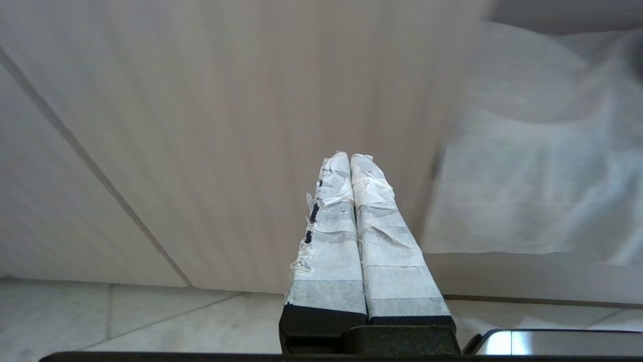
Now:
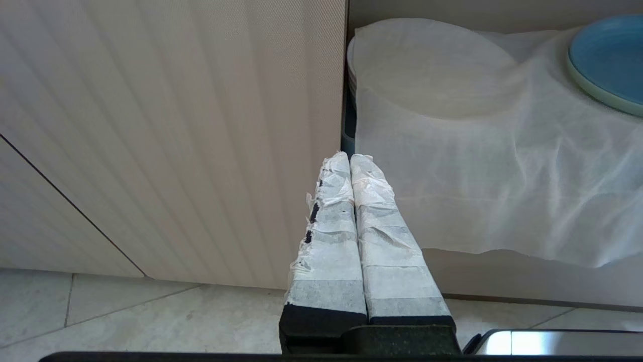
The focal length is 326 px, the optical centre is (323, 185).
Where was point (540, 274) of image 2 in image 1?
[598, 276]
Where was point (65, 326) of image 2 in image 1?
[107, 338]
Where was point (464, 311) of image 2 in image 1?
[515, 314]
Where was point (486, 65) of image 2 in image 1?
[557, 68]
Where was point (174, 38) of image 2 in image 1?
[296, 45]
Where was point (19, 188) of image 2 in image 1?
[82, 199]
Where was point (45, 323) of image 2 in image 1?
[87, 335]
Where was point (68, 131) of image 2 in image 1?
[151, 141]
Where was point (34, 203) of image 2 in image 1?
[93, 215]
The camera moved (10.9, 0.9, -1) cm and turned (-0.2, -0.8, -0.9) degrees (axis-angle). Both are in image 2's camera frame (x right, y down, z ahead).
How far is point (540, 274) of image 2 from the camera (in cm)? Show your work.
In image 1: (598, 276)
Lens distortion: small
Corrected for the turn = (598, 276) rotated by (0.2, 0.8, 0.9) degrees = (604, 280)
Shift in x = 604 - 540 = 64 px
Pixels from centre = 604 - 323 = 281 px
Depth = (focal length * move right - pixels from centre * move ahead) / shift = (326 * 10.9 - 281 * (-1)) / 64 = (3553.4 - (-281)) / 64 = 3834.4 / 64 = 59.9 cm
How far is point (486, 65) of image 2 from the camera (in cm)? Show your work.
In image 1: (557, 68)
Lens distortion: small
Corrected for the turn = (557, 68) rotated by (0.2, 0.8, 0.9) degrees = (566, 69)
Shift in x = 566 - 486 = 80 px
Pixels from centre = 566 - 323 = 243 px
Depth = (focal length * move right - pixels from centre * move ahead) / shift = (326 * 10.9 - 243 * (-1)) / 80 = (3553.4 - (-243)) / 80 = 3796.4 / 80 = 47.5 cm
